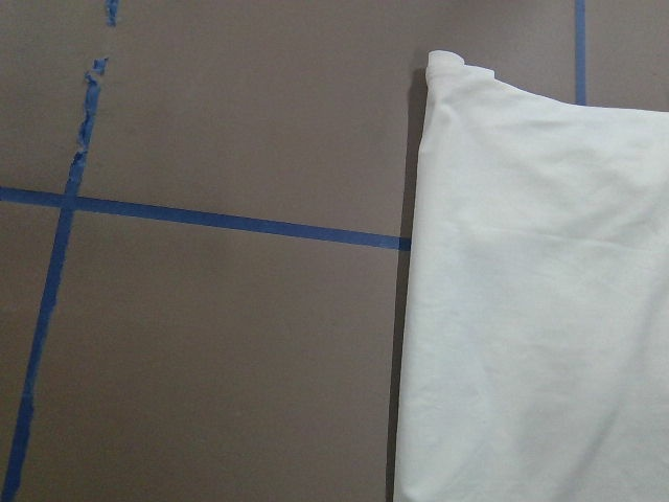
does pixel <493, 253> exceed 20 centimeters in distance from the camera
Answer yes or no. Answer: yes
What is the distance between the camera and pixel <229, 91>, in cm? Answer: It's about 38.0 centimeters away.
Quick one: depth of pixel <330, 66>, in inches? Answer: The depth is 15.5 inches.
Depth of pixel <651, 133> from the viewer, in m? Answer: Looks like 0.423 meters.
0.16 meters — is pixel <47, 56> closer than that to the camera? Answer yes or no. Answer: no
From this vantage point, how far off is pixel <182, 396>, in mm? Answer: I'd say 337 millimeters.
